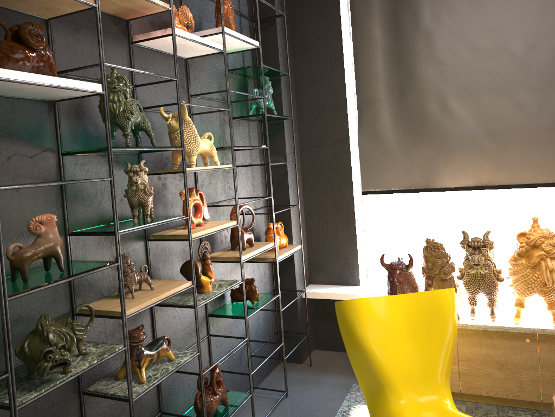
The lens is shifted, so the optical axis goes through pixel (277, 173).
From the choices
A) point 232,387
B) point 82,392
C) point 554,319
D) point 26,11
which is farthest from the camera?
point 232,387

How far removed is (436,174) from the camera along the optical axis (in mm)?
3608

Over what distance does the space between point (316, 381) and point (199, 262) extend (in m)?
1.38

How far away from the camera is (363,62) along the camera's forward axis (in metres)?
3.79

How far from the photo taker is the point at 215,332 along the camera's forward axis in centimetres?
301

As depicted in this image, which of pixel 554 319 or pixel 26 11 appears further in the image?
pixel 554 319

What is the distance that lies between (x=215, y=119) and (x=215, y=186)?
1.45ft

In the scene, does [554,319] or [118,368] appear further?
[554,319]

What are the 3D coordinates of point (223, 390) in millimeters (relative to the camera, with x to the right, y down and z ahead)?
(-301, 1198, 2652)

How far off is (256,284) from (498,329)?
164cm

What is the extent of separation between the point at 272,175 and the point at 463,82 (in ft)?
5.19

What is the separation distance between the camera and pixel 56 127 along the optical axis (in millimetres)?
1983

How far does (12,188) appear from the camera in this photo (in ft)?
4.88

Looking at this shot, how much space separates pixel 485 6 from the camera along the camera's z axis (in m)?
3.42

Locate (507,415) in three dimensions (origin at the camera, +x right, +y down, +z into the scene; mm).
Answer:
(1373, 1442, 2861)

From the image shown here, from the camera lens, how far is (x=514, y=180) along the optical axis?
11.2ft

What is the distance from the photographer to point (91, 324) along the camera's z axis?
1.91 m

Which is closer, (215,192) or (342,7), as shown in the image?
(215,192)

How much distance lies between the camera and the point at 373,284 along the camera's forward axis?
12.9ft

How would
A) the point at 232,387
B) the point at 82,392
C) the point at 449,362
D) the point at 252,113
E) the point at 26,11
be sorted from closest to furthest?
the point at 26,11
the point at 82,392
the point at 449,362
the point at 232,387
the point at 252,113

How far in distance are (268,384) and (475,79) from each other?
2683 millimetres

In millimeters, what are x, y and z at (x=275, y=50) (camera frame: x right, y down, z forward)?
(-19, -967, 3761)

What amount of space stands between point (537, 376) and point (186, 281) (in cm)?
217
